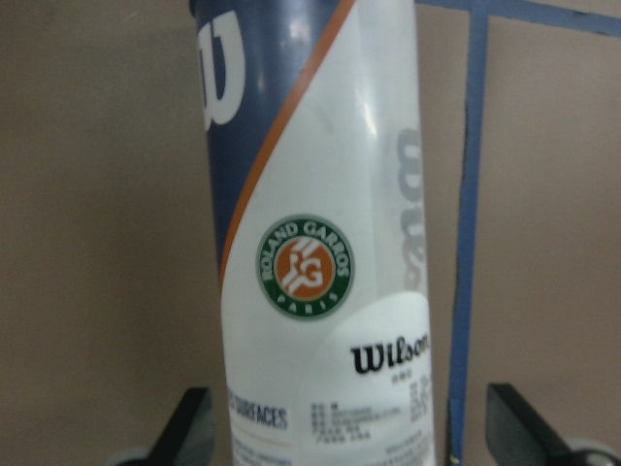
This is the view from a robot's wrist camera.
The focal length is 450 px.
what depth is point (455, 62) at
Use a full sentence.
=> Point (455, 62) is at a depth of 21.3 cm.
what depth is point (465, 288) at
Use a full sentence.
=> Point (465, 288) is at a depth of 22.2 cm.
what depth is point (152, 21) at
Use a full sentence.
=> Point (152, 21) is at a depth of 18.0 cm.
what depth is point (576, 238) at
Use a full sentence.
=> Point (576, 238) is at a depth of 23.6 cm.
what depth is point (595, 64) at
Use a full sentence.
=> Point (595, 64) is at a depth of 23.2 cm.
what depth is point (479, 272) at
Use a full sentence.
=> Point (479, 272) is at a depth of 22.3 cm.
